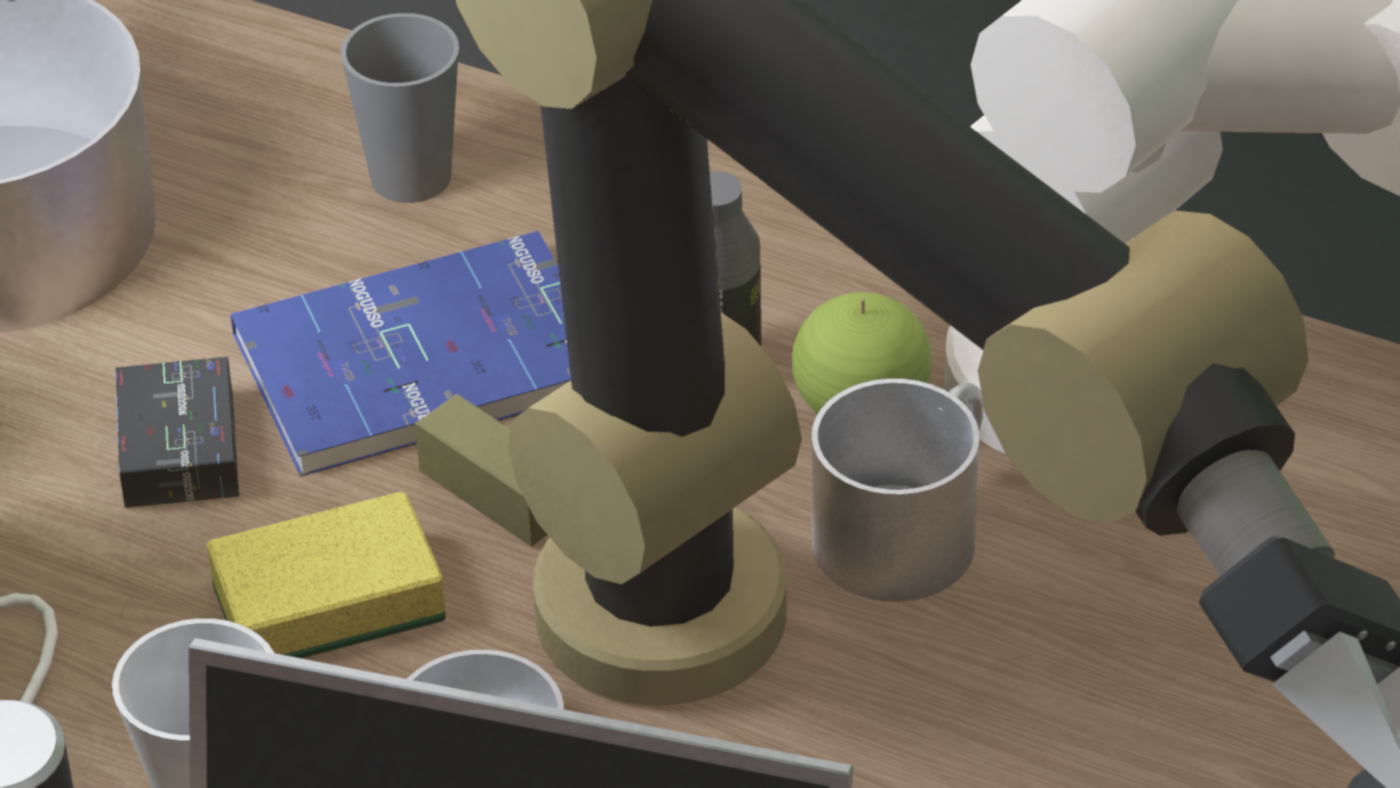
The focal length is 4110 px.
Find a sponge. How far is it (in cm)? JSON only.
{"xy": [330, 577], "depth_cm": 223.5}
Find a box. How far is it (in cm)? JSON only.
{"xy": [176, 432], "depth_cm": 233.0}
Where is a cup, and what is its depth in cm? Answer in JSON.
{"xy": [404, 102], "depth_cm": 245.4}
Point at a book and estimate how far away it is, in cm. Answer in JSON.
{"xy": [407, 349], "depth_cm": 239.6}
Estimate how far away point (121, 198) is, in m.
2.434
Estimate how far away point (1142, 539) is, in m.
2.294
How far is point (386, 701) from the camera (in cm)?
194.8
